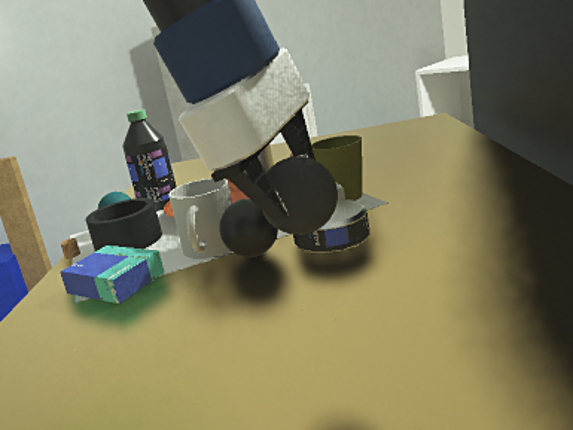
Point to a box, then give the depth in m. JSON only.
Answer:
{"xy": [112, 273], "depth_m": 0.564}

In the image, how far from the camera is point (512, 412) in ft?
1.124

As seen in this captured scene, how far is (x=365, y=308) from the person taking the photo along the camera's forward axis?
0.477m

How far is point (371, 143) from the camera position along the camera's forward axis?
40.23 inches

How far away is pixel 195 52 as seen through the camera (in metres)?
0.329

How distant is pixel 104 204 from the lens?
2.529 ft

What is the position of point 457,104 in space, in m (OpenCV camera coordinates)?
(0.605, -0.400, 2.022)

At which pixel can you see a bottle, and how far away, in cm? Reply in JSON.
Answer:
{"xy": [148, 159], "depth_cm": 82.5}

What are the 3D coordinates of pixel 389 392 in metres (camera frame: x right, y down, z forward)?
(0.066, 0.116, 0.373)

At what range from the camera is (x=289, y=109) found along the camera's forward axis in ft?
1.222

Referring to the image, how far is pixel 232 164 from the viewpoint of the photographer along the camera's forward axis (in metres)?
0.337

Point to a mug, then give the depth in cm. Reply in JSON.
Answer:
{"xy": [203, 215], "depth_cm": 61.7}

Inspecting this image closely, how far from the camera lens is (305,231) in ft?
1.286
